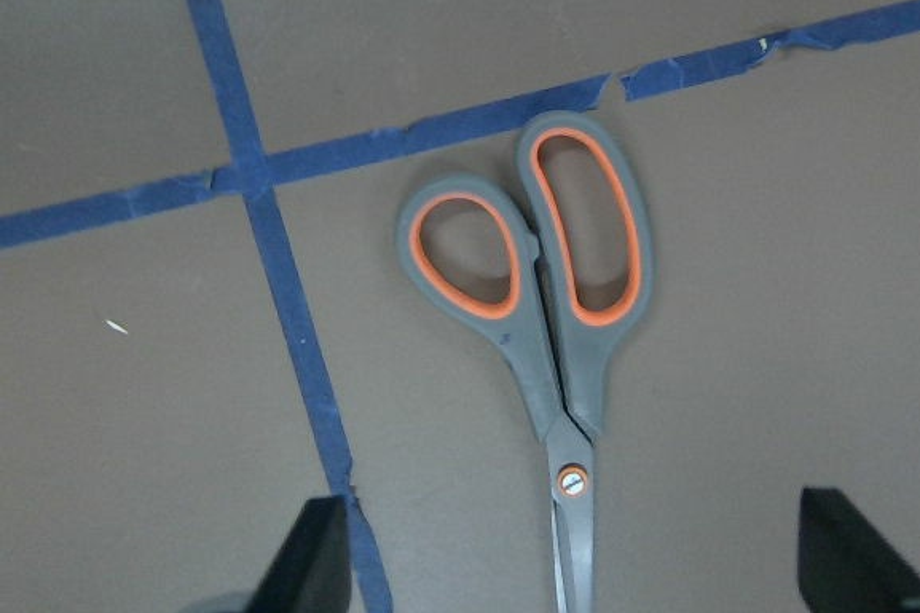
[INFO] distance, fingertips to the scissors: 0.091 m
